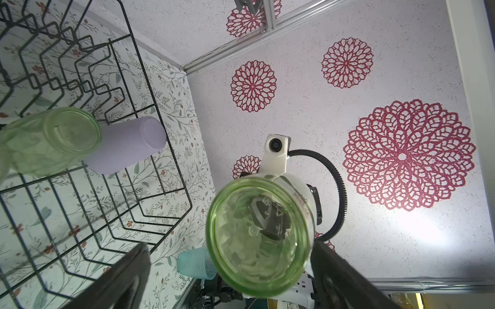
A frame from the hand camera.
If the image were rotated by two quarter turns, would the rack at (x=91, y=214) sit on the left or right?
=> right
If the wrist turned the camera away from the frosted cup at (x=134, y=138), would it be turning left or right?
=> right
